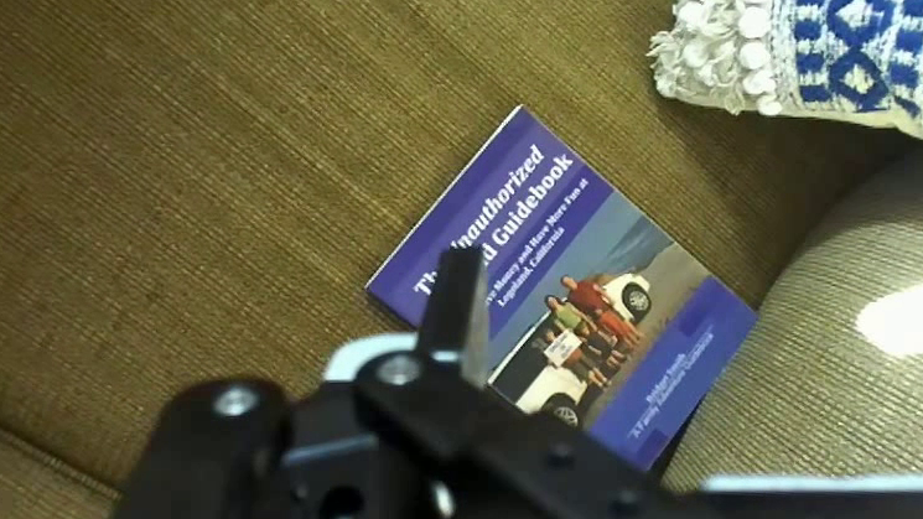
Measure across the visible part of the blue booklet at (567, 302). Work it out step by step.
Physical size ≈ 22.8 cm
Edge pixels: (442, 196), (693, 408)
Size in pixels = √((693 − 442)² + (408 − 196)²) = 329 px
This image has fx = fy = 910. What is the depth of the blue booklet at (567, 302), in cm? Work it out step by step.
Distance from the camera = focal length × physical size / size in pixels = 910 × 22.8 / 329 = 63.1 cm
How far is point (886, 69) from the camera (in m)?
0.515
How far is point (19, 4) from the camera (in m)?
0.535
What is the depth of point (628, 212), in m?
0.618
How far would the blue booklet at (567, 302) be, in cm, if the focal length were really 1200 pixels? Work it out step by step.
Distance from the camera = focal length × physical size / size in pixels = 1200 × 22.8 / 329 = 83.2 cm
